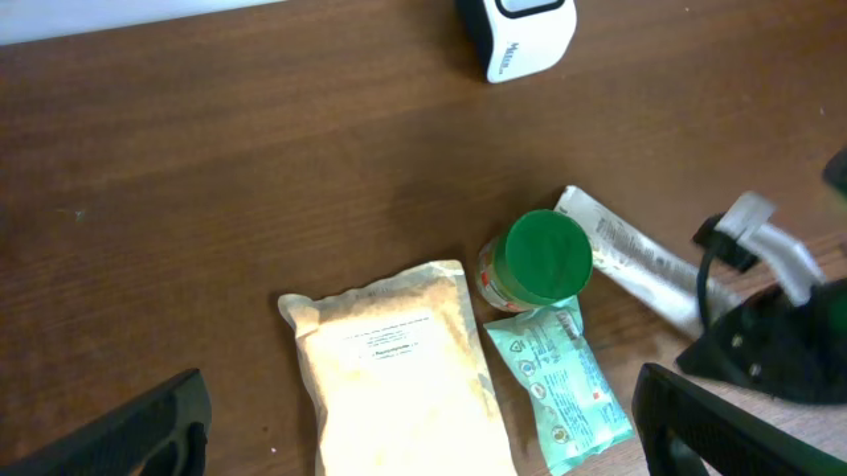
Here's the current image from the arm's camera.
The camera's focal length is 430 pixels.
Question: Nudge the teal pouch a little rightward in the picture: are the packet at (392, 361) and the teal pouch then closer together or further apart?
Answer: further apart

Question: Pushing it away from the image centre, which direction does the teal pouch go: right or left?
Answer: right

